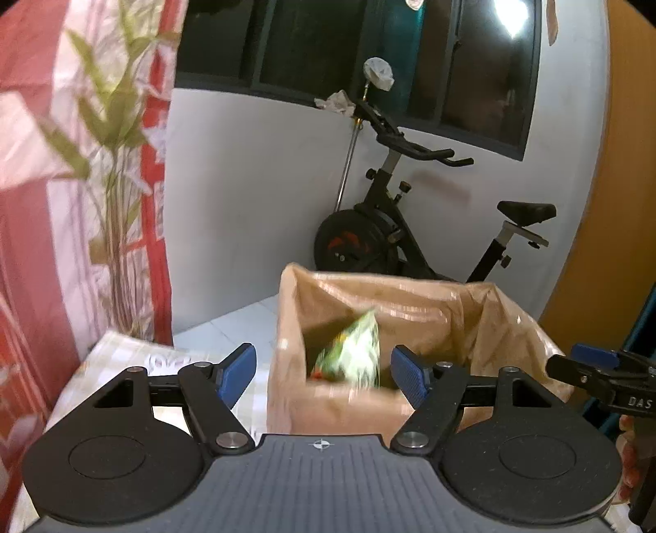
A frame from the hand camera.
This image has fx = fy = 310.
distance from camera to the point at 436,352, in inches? That's 16.0 in.
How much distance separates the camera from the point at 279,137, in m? Estimated at 1.198 m.
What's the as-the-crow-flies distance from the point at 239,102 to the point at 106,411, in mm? It's about 1172 mm.
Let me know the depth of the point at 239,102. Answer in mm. Close to 977 mm.
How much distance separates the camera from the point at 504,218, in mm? Its depth is about 1157 mm.
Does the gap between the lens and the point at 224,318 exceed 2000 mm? No.
